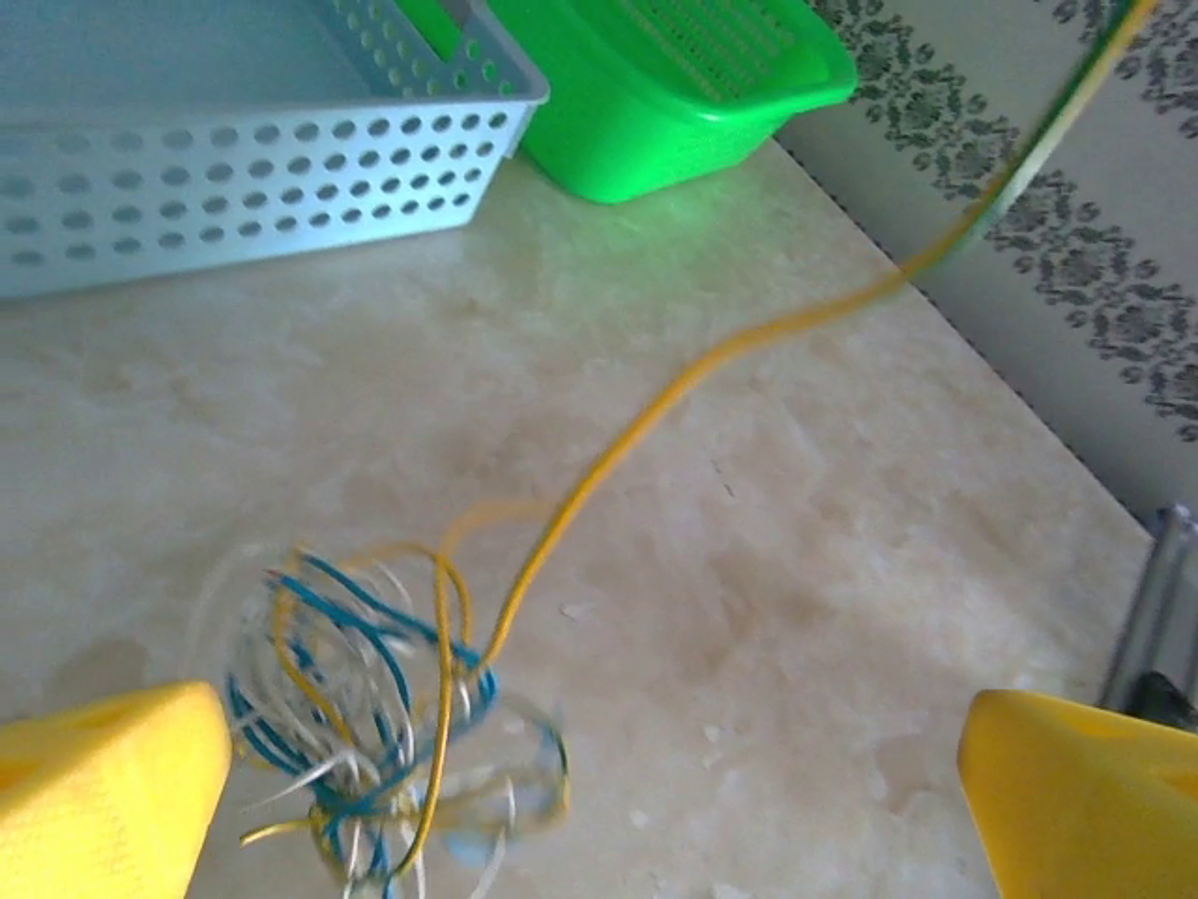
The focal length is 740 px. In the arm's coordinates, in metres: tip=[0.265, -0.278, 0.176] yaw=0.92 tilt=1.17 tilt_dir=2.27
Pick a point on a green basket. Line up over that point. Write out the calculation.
Green basket: at (642, 83)
Spot straight below the gripper: (332, 886)
Gap right in the picture: about 0.051 m
Gap up in the picture: about 0.313 m
Picture right, in the arm's axes = (cos(yaw), sin(yaw)) = (cos(0.92), sin(0.92)) = (0.606, 0.796)
Picture up, in the arm's axes = (-sin(yaw), cos(yaw)) = (-0.796, 0.606)
Move = gap right * picture right + gap up * picture up = 0.051 * (0.606, 0.796) + 0.313 * (-0.796, 0.606) = (-0.218, 0.230) m
Target = tip + move = (0.265, -0.278) + (-0.218, 0.230) = (0.047, -0.048) m
Length of the move = sqrt((-0.218)^2 + 0.230^2) = 0.317 m
Lined up before moving (within 0.02 m)? 0.317 >= 0.02, so no
